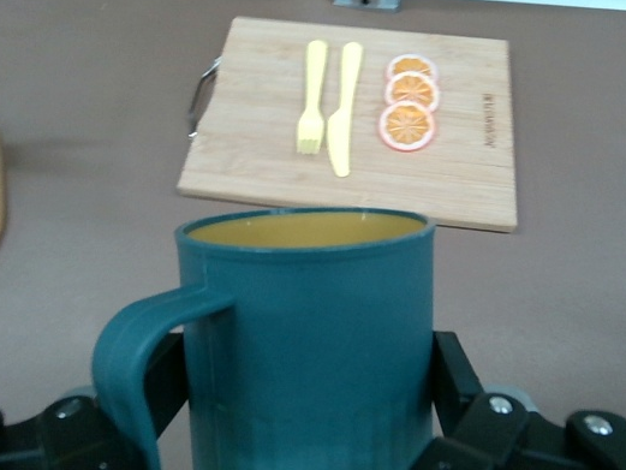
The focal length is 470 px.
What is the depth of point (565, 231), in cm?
44.4
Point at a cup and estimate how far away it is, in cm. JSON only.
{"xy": [303, 304], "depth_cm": 10.6}
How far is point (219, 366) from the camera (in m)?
0.114
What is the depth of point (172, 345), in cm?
14.1
